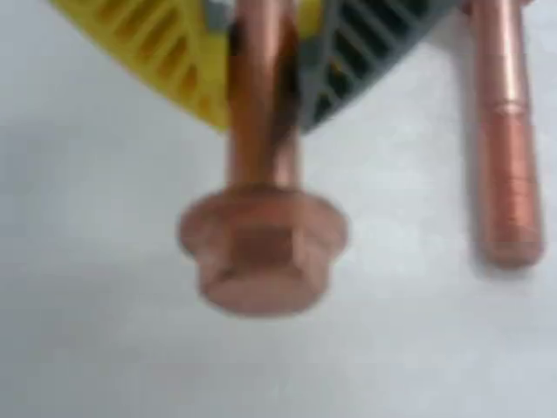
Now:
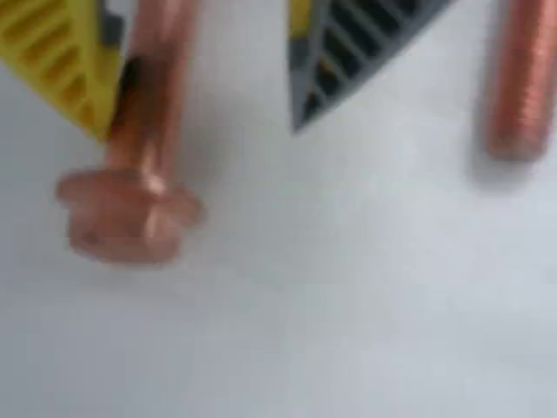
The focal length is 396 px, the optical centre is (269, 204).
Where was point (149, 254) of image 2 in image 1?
moved
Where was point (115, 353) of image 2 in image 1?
[139, 288]
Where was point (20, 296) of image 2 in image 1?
[46, 252]
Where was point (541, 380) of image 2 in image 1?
[531, 289]
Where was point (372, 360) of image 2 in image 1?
[366, 281]
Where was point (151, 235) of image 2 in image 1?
moved
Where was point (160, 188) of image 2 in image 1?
moved
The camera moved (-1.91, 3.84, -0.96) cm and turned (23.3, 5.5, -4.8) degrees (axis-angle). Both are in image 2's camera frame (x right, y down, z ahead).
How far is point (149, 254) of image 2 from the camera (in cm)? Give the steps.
In image 1: it moved, so can't triangulate
Depth by eye ≈ 11.3 cm
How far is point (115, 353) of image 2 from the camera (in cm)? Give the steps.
In image 1: (139, 288)
Lens distortion: small
With the camera's turn undone = (139, 288) rotated by (-23.3, -5.5, 4.8) degrees = (48, 476)
Shift in y = 476 - 353 = 123 px
Pixels from centre = 476 - 204 = 272 px
Depth = (focal length × move down - pixels from centre × move ahead) / shift = (396 × 3.84 - 272 × (-0.96)) / 123 = (1520.64 - (-261.12)) / 123 = 1781.76 / 123 = 14.5 cm
